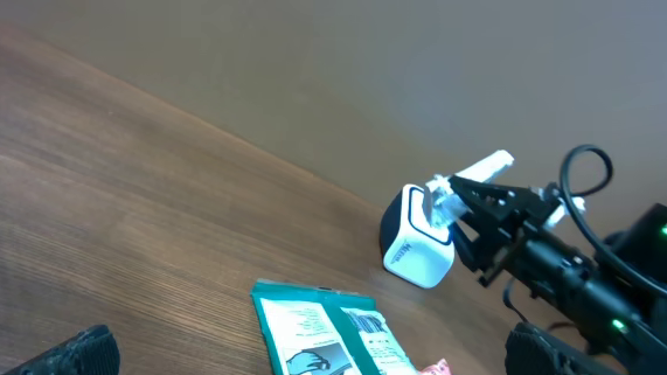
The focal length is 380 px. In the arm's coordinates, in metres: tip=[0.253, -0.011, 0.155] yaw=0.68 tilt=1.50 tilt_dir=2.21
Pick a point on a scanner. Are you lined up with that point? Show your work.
Scanner: at (417, 241)
Going straight down, the gripper lands: below the image
Gap right in the image ≈ 0.213 m
Gap up in the image ≈ 0.335 m
Image right, in the arm's axes = (cos(yaw), sin(yaw)) = (cos(0.68), sin(0.68)) = (0.778, 0.629)
Image up, in the arm's axes = (-sin(yaw), cos(yaw)) = (-0.629, 0.778)
Move = gap right · image right + gap up · image up = 0.213 · (0.778, 0.629) + 0.335 · (-0.629, 0.778) = (-0.045, 0.395) m
Target = tip + move = (0.253, -0.011) + (-0.045, 0.395) = (0.208, 0.384) m
Distance to move = √((-0.045)² + 0.395²) = 0.398 m
Lined up (within 0.02 m)? 0.398 ≥ 0.02, so no
